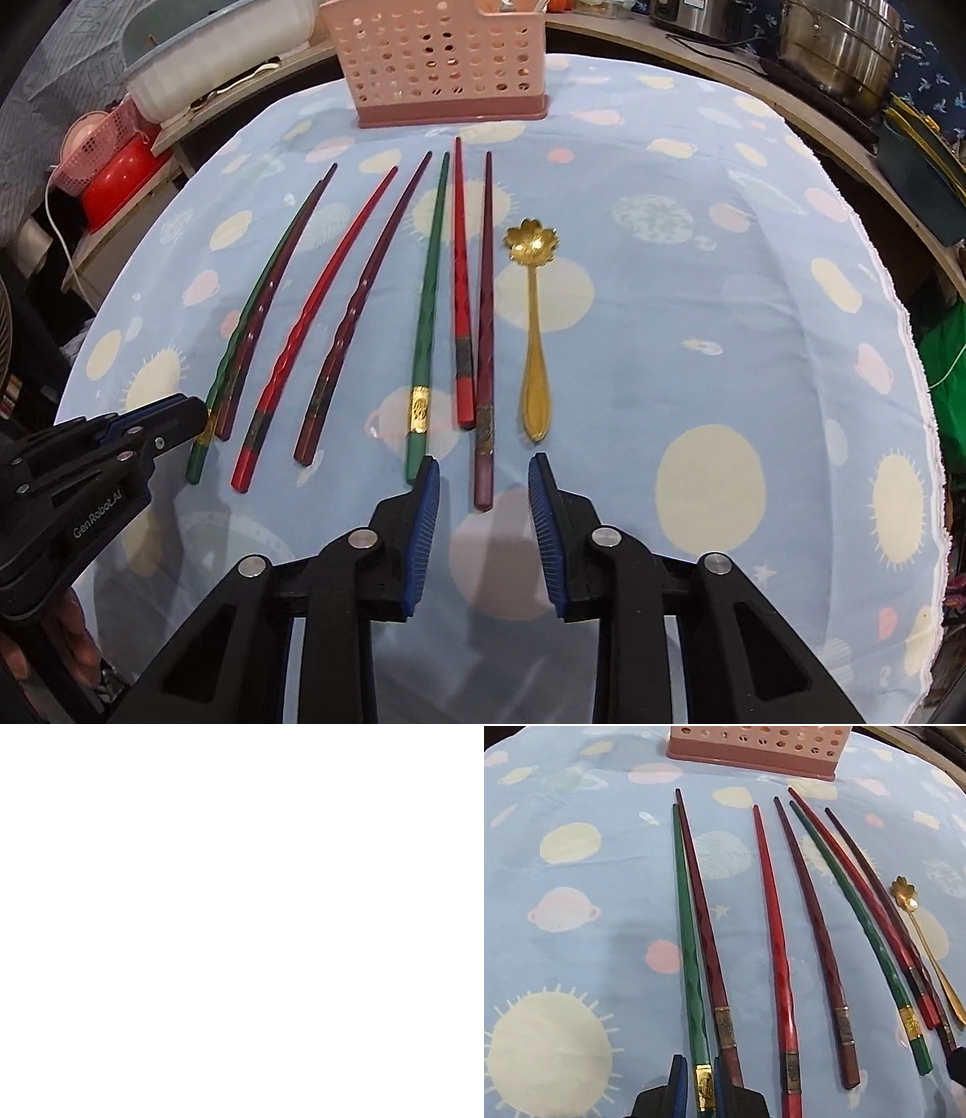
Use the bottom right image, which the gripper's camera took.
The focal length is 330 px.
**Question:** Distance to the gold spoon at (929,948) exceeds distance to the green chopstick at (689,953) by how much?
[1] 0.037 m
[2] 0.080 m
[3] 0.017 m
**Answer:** 1

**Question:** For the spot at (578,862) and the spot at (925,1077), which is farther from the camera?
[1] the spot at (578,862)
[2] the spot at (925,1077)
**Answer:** 1

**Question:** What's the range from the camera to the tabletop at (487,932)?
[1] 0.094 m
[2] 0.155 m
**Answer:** 2

